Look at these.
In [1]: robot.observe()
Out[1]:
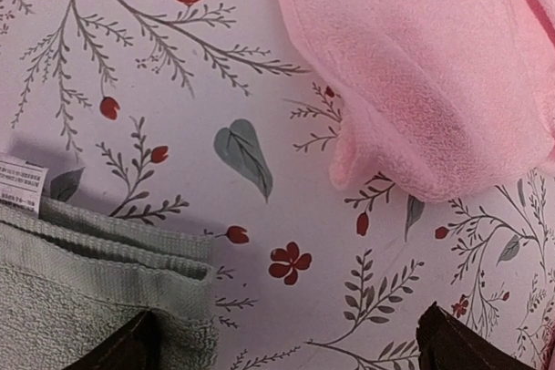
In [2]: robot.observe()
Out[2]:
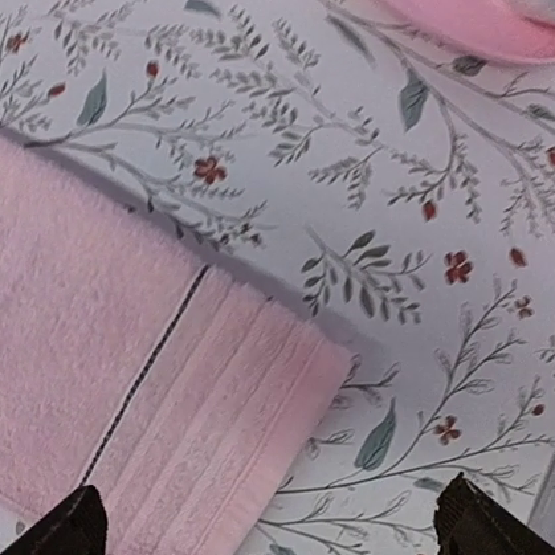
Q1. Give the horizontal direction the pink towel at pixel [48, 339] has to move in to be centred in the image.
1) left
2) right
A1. 2

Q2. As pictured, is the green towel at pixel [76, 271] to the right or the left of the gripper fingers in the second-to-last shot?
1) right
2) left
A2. 2

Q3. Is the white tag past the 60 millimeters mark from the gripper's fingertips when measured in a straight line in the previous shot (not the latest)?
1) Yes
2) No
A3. 1

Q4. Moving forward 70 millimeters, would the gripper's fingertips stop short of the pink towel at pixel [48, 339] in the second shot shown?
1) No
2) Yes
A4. 2

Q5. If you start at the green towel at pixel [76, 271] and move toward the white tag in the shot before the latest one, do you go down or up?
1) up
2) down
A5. 1

